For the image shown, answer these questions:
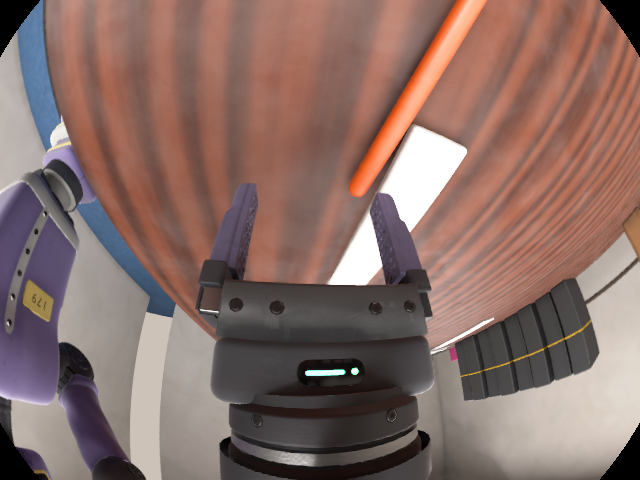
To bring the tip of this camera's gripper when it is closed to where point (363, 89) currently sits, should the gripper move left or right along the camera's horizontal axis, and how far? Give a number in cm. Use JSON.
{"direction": "right", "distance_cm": 2.6}

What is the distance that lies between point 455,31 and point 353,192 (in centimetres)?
12.2

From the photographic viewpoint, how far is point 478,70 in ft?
0.269

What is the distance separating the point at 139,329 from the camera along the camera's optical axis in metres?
1.996

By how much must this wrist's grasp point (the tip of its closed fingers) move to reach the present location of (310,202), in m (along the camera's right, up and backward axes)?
(-0.005, 0.004, -0.044)

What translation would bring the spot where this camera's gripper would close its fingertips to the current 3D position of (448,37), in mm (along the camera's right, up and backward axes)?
(66, 76, 64)

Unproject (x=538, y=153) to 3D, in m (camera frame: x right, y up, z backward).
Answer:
(0.198, 0.078, -0.120)

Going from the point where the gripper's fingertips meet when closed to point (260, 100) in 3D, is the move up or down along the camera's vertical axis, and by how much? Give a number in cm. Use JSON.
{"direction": "up", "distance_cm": 5.4}

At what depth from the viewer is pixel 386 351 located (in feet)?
0.193

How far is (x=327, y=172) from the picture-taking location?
0.490ft

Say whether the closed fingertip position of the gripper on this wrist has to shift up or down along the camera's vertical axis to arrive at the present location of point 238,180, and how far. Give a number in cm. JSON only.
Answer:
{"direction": "up", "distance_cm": 1.8}

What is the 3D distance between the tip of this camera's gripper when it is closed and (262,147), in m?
0.049

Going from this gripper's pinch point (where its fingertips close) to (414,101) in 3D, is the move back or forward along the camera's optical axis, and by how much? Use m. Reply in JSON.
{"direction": "back", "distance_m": 0.032}

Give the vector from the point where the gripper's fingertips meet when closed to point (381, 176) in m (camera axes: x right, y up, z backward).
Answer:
(0.047, 0.021, -0.025)

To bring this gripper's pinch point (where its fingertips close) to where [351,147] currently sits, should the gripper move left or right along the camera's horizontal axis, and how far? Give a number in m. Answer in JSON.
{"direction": "right", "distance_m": 0.022}

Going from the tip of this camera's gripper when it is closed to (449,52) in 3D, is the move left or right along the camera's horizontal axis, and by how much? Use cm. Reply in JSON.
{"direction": "right", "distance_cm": 6.8}

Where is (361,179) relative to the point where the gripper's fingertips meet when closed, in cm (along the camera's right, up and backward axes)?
(2.9, 1.5, -1.2)

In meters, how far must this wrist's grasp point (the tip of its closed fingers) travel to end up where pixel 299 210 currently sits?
0.052
